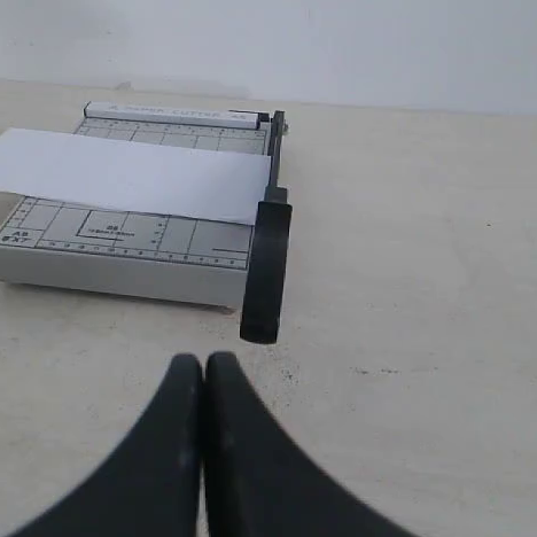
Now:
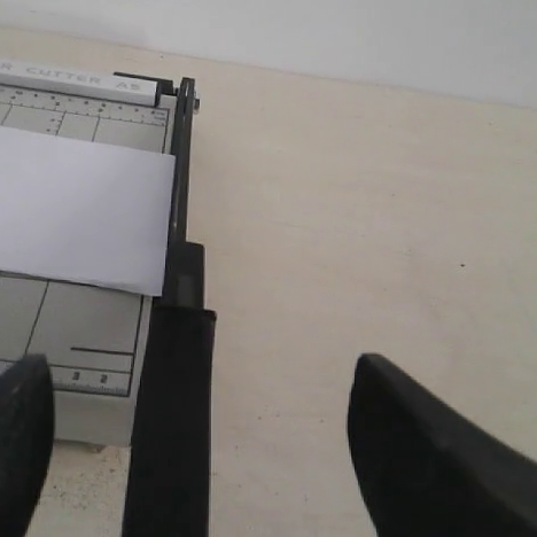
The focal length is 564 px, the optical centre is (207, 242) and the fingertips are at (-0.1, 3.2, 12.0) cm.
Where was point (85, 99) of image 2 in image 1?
[210, 127]
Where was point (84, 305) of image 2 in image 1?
[218, 231]
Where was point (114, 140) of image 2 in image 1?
[230, 149]
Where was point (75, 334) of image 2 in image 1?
[214, 243]
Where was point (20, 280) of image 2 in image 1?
[180, 219]
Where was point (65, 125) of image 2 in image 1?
[199, 143]
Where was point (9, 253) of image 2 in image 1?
[172, 204]
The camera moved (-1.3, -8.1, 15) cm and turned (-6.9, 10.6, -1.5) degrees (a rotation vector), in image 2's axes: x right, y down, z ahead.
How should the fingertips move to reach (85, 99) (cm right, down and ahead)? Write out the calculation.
Match in image 1: (210, 127)
Lens distortion: small
Corrected for the turn = (210, 127) rotated by (6.9, -10.6, 1.5) degrees = (107, 50)
Parallax in y = 50 − 99 = -49 px
Pixels from centre = 50 − 242 = -192 px
Depth = (focal length × move down − pixels from centre × move ahead) ÷ parallax = (564 × (-8.1) − (-192) × 15) ÷ (-49) = (-4568.4 − (-2880)) ÷ (-49) = -1688.4 ÷ (-49) = 34.5 cm
Right of the camera = (x − centre x) × depth ÷ focal length = (85 − 207) × 34.5 ÷ 564 = -7.5 cm
Down from the camera = (y − centre y) × depth ÷ focal length = (99 − 242) × 34.5 ÷ 564 = -8.7 cm
From the fingertips = (right, down, depth) − fingertips = (-7.5, -8.7, 34.5) − (-0.1, 3.2, 12.0) = (-7.4, -11.9, 22.5) cm
Between the fingers? no
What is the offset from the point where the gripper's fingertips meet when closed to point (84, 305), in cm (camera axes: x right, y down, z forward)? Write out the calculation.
Match in image 1: (218, 231)
Lens distortion: small
Corrected for the turn = (218, 231) rotated by (6.9, -10.6, 1.5) degrees = (113, 161)
Parallax in y = 161 − 305 = -144 px
Pixels from centre = 161 − 242 = -81 px
Depth = (focal length × move down − pixels from centre × move ahead) ÷ parallax = (564 × (-8.1) − (-81) × 15) ÷ (-144) = (-4568.4 − (-1215)) ÷ (-144) = -3353.4 ÷ (-144) = 23.3 cm
Right of the camera = (x − centre x) × depth ÷ focal length = (84 − 207) × 23.3 ÷ 564 = -5.1 cm
Down from the camera = (y − centre y) × depth ÷ focal length = (305 − 242) × 23.3 ÷ 564 = 2.6 cm
From the fingertips = (right, down, depth) − fingertips = (-5.1, 2.6, 23.3) − (-0.1, 3.2, 12.0) = (-5.0, -0.6, 11.3) cm
Between the fingers? no
